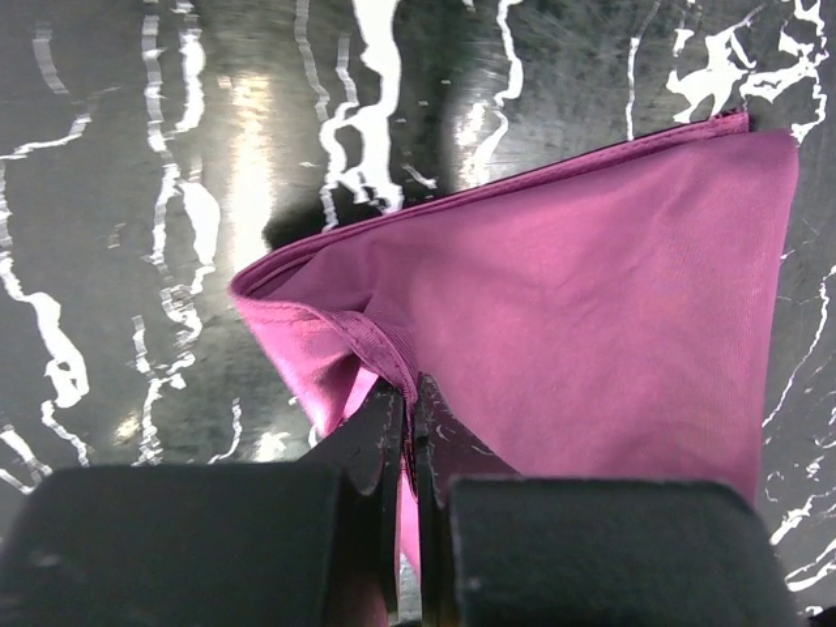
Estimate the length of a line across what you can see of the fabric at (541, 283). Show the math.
Actual size ≈ 18.0 cm
Edge pixels: (276, 252), (772, 310)
Apparent size = √((772 − 276)² + (310 − 252)²) = 499 px
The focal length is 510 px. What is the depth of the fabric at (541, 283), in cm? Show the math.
Depth = focal length × actual size ÷ apparent size = 510 × 18.0 ÷ 499 = 18.4 cm
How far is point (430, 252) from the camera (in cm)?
17.5
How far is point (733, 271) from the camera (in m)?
0.18
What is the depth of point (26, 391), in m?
0.20
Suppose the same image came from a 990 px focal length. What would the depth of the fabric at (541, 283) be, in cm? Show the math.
Depth = focal length × actual size ÷ apparent size = 990 × 18.0 ÷ 499 = 35.7 cm
